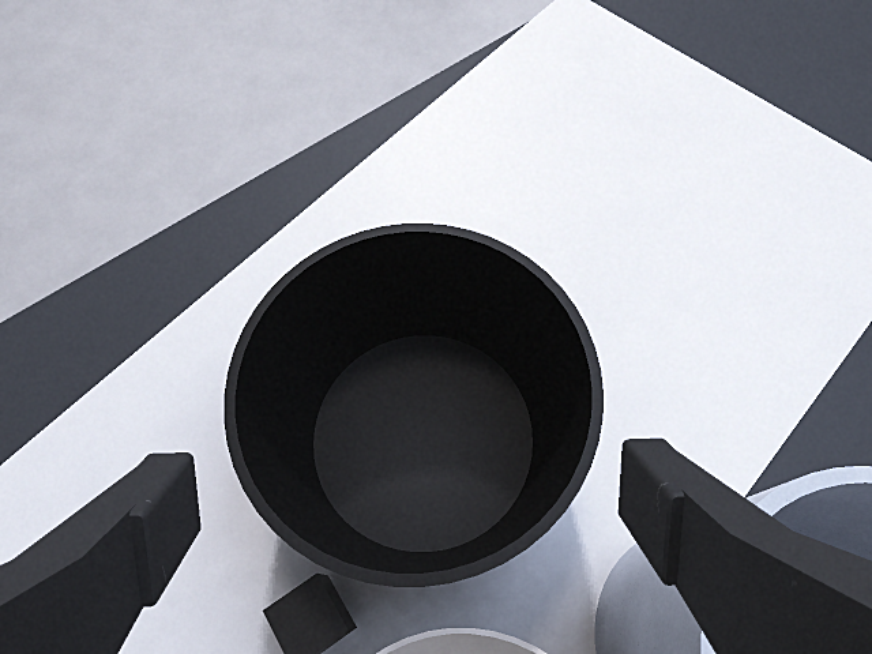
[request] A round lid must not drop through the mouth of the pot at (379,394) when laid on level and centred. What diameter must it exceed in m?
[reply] 0.111
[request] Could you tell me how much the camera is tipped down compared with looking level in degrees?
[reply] 66
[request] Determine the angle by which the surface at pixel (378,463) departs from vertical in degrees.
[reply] 90
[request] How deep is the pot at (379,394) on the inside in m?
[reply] 0.068
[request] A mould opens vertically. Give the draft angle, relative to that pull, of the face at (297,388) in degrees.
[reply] 12
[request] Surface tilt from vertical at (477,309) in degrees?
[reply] 11
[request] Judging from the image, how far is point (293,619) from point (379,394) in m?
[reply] 0.091
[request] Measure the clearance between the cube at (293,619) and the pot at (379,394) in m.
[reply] 0.010
